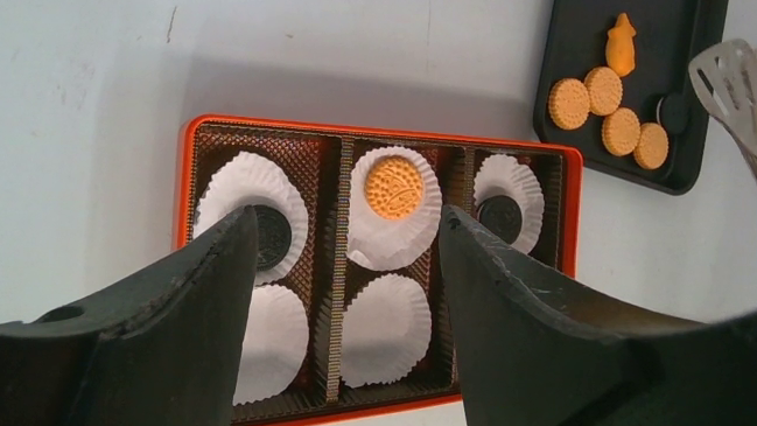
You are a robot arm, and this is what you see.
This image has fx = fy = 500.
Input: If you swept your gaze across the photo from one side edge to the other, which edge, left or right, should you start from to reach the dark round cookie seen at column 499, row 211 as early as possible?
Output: right
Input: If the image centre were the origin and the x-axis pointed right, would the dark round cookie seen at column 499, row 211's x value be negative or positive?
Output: positive
